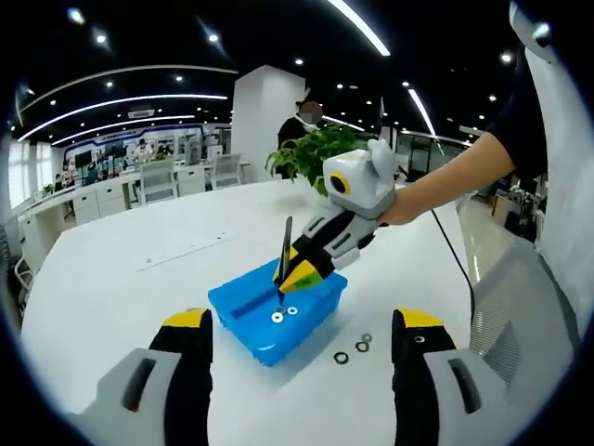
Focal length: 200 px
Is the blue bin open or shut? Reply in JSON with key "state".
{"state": "open"}
The point at (233, 74) is how far from the camera? Give it in m. Return JSON.
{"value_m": 3.11}
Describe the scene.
A wide-angle view shows a white table in a bright office with a dark ceiling and strip lights. A person's arm reaches in from the right with a white, black and yellow handheld gripper over a blue bin, with small ring-shaped pieces in the bin and on the table. A leafy green plant, desks and chairs are behind.
The point at (199, 94) or the point at (243, 174): which one is nearer the camera? Return JSON.
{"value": "point at (243, 174)"}
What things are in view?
A blue bin, small metal rings, a handheld gripper, a person's arm, a white table, a green plant, chairs, desks and ceiling lights.
Which is nearest the camera out of the loose washers near (359, 347) and the point at (264, 156)? Return JSON.
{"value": "loose washers near (359, 347)"}
Camera distance of the point near (268, 348)? Give it in m. Return JSON.
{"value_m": 0.17}
